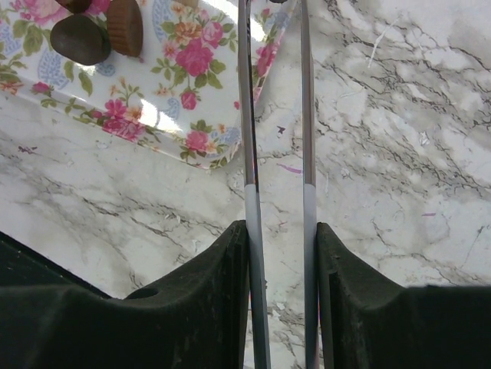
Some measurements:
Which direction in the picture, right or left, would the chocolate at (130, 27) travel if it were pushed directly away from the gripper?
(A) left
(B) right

A

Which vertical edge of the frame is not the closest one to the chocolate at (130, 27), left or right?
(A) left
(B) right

B

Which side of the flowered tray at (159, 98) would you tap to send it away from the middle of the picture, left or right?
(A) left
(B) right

B

